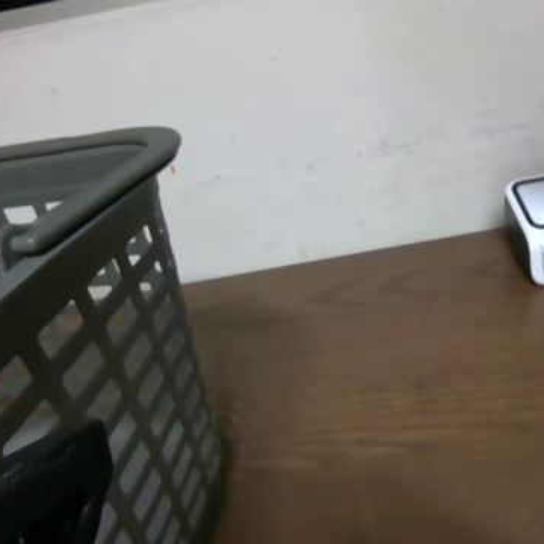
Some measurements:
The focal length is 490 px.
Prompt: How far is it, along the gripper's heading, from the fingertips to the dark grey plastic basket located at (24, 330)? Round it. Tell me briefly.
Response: 8 cm from the fingertips.

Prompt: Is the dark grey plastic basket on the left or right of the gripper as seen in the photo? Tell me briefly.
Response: Left, judging by the image.

